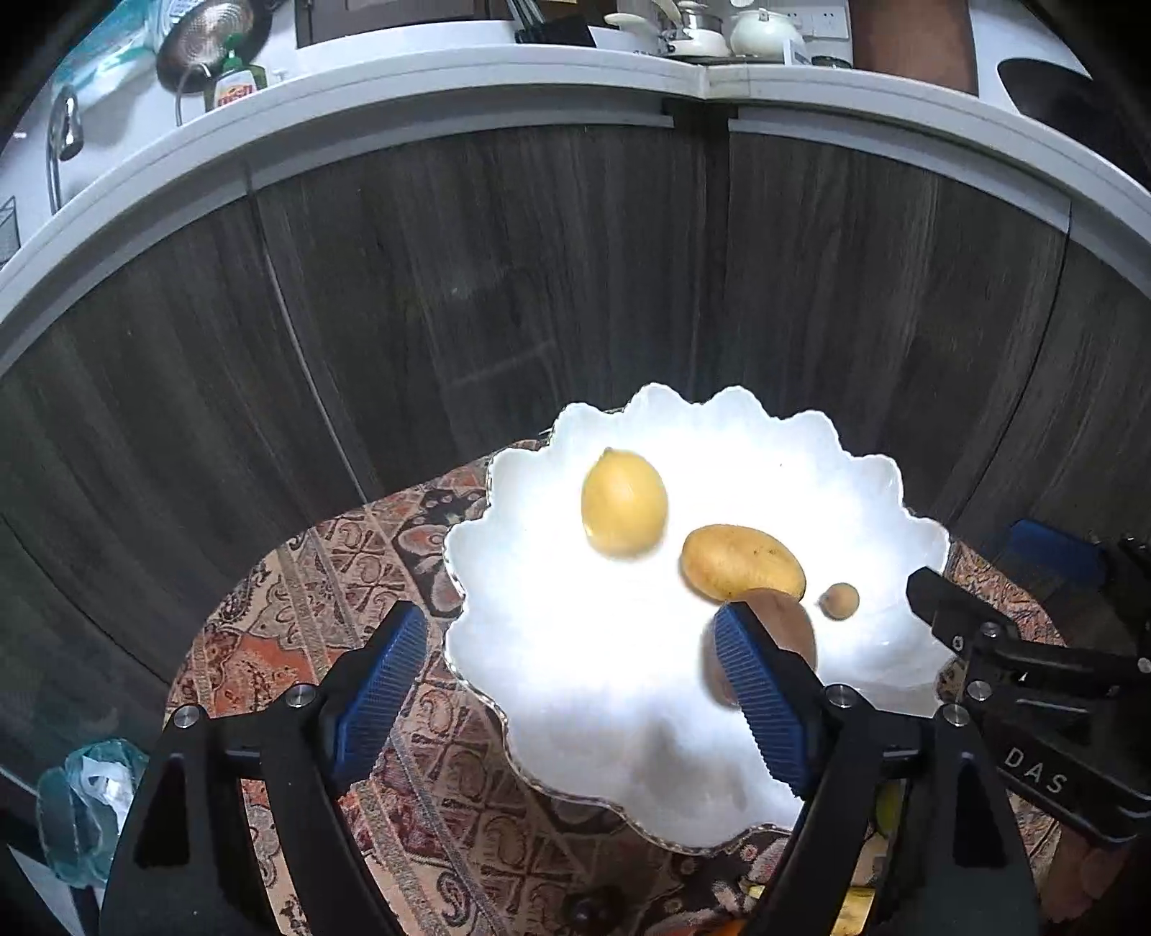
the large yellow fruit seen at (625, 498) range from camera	25.7cm
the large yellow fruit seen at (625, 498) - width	5.2cm
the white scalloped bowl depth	23.3cm
